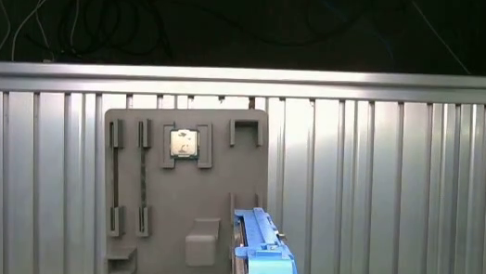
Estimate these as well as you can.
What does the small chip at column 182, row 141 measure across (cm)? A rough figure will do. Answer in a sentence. My estimate is 3cm.
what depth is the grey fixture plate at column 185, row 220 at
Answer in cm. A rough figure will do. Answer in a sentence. Its depth is about 47cm.
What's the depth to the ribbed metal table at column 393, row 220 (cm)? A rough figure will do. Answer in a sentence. It's roughly 49cm from the lens.
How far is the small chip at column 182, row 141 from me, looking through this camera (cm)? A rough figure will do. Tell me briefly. About 46cm from the camera.
